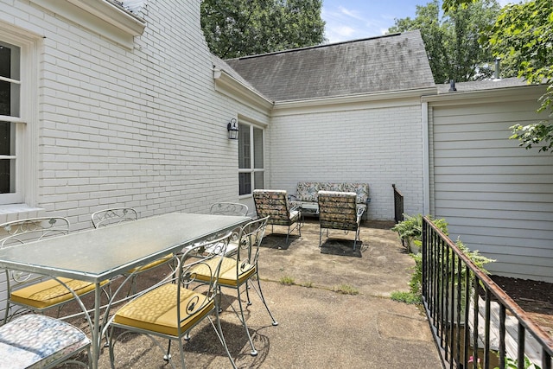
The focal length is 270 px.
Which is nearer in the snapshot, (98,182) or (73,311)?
(73,311)

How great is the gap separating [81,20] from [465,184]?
7351 millimetres

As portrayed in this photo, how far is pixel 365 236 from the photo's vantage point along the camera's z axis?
17.7ft

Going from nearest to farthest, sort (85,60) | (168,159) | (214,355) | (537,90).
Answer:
1. (214,355)
2. (85,60)
3. (168,159)
4. (537,90)

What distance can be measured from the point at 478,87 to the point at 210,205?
23.7 ft

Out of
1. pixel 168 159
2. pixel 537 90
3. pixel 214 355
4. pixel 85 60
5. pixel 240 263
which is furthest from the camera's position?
pixel 537 90

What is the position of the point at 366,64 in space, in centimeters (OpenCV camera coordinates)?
(279, -371, 842)

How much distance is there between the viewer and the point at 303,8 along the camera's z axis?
17953mm

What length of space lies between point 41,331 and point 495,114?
780 cm

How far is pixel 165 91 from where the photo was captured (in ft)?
13.7

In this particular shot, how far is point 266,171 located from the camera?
318 inches

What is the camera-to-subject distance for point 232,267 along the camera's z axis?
2.33 metres

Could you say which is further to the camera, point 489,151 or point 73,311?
point 489,151

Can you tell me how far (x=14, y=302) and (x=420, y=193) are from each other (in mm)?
7241

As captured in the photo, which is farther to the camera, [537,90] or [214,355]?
[537,90]

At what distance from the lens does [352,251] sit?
14.3 feet

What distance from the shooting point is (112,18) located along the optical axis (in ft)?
10.4

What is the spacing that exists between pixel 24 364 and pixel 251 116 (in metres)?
6.32

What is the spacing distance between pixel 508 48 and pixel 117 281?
7531 millimetres

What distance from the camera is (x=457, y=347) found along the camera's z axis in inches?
59.7

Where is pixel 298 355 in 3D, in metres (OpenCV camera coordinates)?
(0.16, 1.21, 1.93)

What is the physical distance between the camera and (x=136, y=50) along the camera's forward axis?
3.66m

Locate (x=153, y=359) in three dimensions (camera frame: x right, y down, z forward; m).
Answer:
(-0.84, 1.20, 1.86)
